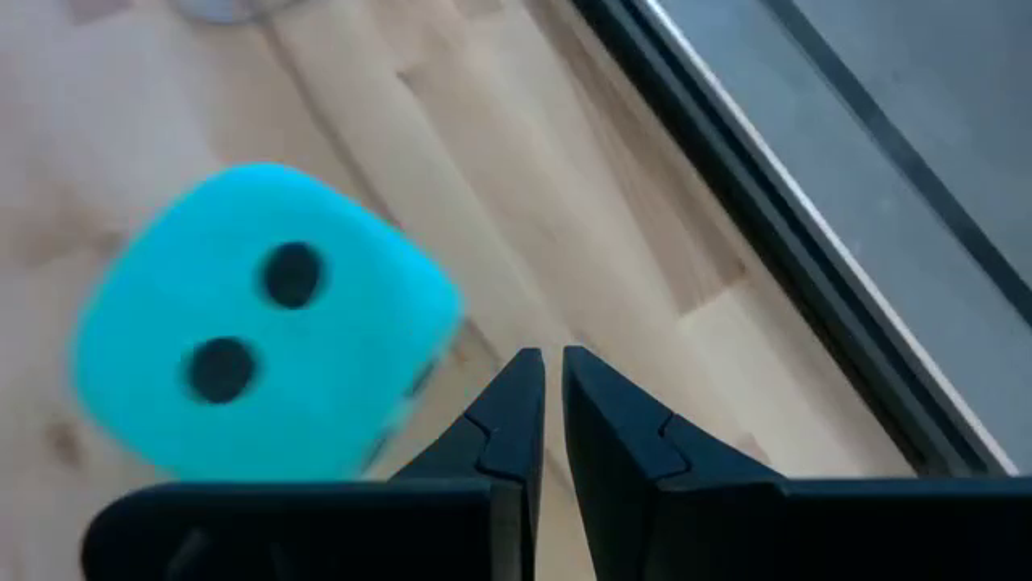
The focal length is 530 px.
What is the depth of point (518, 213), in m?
0.231
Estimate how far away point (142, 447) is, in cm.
12.4
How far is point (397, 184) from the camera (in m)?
0.228
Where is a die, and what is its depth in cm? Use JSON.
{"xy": [270, 321], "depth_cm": 13.2}
